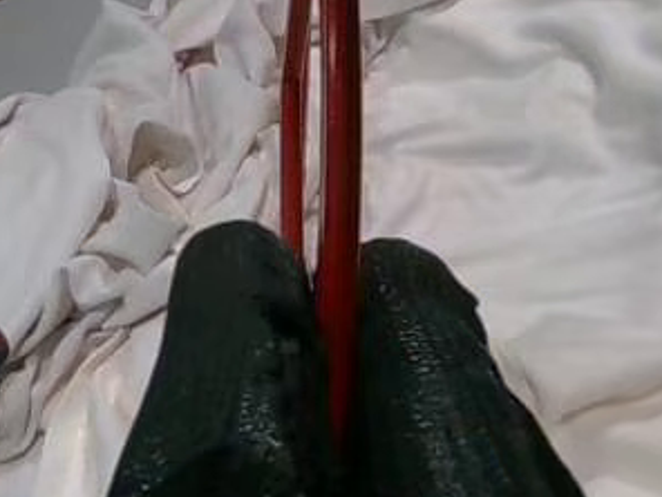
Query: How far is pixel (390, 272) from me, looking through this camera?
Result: Its depth is about 0.084 m.
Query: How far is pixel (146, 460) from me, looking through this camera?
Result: Its depth is about 0.064 m.
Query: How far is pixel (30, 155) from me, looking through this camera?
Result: Its depth is about 0.329 m.
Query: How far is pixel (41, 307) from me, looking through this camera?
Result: Its depth is about 0.273 m.
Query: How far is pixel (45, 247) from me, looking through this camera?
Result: Its depth is about 0.289 m.
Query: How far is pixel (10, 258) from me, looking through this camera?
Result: Its depth is about 0.287 m.
